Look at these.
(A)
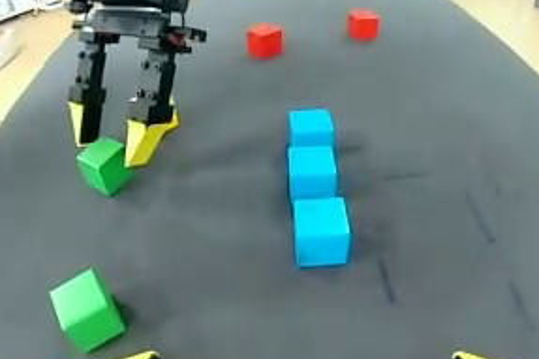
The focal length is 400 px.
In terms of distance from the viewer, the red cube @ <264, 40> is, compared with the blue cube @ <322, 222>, farther.
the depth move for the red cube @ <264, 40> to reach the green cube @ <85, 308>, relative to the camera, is closer
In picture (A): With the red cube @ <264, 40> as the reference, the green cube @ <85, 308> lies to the left in the picture.
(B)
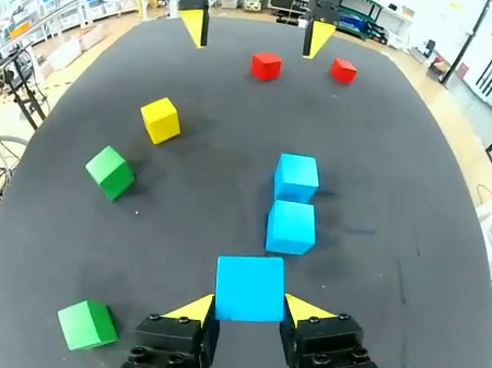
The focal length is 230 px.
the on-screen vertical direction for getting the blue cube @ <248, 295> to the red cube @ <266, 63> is up
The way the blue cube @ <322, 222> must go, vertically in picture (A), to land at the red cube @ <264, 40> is up.
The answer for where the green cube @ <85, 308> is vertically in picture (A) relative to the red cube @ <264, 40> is down.
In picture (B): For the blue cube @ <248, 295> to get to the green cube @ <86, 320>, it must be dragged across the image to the left.
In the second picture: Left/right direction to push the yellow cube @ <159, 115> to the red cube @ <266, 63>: right.
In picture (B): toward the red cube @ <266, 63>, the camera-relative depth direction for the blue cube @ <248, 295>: farther
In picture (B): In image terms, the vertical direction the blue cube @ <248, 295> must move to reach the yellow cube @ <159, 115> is up.
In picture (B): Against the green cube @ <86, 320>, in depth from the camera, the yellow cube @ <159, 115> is farther.
